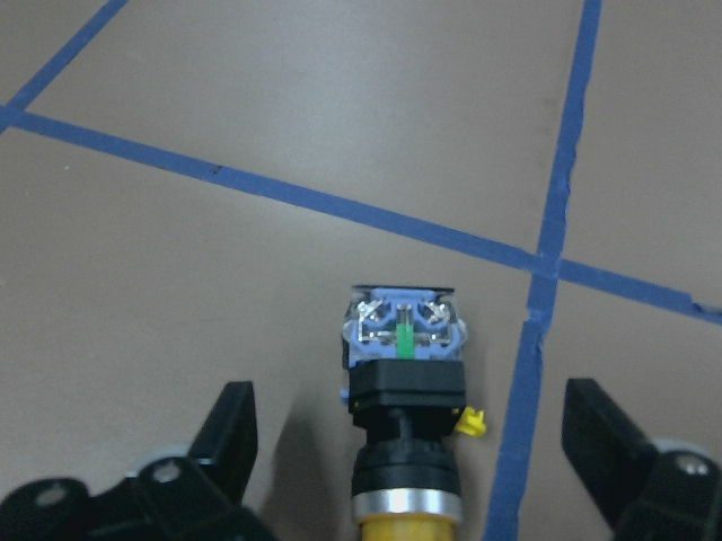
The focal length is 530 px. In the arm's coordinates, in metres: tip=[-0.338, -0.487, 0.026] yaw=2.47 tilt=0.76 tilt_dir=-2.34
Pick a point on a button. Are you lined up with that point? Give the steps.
Button: at (404, 378)
Where the gripper would land if lowered vertically: (407, 396)
Error right in the image ~ -0.003 m
Error up in the image ~ 0.002 m
Image right, in the arm's axes = (cos(yaw), sin(yaw)) = (cos(2.47), sin(2.47)) = (-0.783, 0.622)
Image up, in the arm's axes = (-sin(yaw), cos(yaw)) = (-0.622, -0.783)
Move = error right * image right + error up * image up = -0.003 * (-0.783, 0.622) + 0.002 * (-0.622, -0.783) = (0.001, -0.003) m
Target = tip + move = (-0.338, -0.487) + (0.001, -0.003) = (-0.337, -0.490) m
Length of the move = sqrt(0.001**2 + (-0.003)**2) = 0.003 m
Lined up (within 0.02 m)? 0.003 < 0.02, so yes
